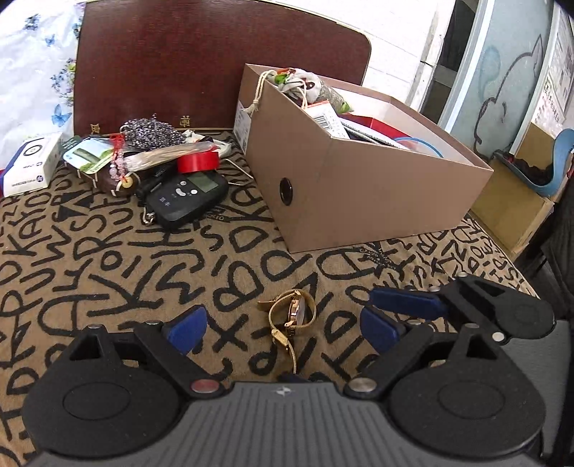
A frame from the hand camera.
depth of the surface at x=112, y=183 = 23.1 centimetres
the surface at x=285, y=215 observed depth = 24.7 centimetres
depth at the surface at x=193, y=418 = 4.6 centimetres
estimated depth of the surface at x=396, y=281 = 25.0 centimetres
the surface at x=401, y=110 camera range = 41.8 centimetres
